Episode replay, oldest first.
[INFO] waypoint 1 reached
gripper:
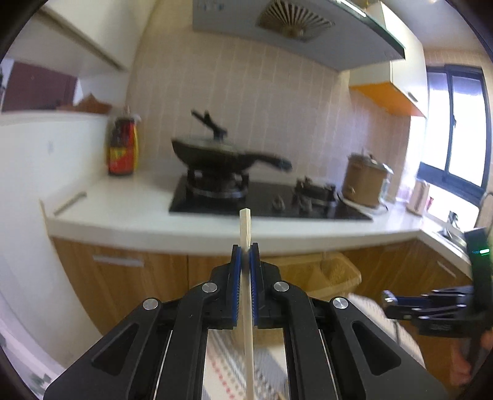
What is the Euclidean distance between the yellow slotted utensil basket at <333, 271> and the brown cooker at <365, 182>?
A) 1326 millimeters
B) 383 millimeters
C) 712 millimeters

C) 712 millimeters

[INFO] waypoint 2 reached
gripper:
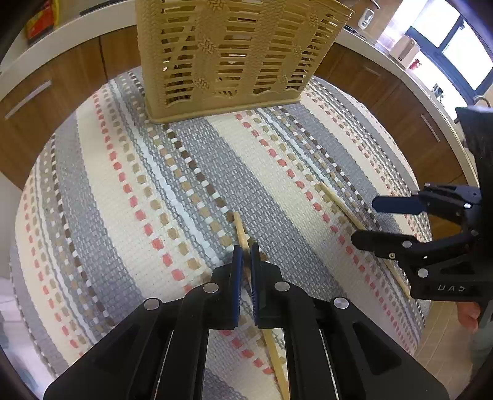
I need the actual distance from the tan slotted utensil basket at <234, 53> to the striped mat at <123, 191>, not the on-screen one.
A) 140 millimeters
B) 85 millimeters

A) 140 millimeters

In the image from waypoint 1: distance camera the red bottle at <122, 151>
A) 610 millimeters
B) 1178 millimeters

A) 610 millimeters

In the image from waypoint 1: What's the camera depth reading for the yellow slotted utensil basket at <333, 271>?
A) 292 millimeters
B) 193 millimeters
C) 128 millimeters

A) 292 millimeters

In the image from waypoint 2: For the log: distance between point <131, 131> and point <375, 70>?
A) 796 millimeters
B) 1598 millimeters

A) 796 millimeters

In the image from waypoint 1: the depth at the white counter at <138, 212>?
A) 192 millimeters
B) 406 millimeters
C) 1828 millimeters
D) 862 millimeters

B) 406 millimeters

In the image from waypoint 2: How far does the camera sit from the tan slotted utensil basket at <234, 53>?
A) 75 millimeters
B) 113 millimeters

B) 113 millimeters

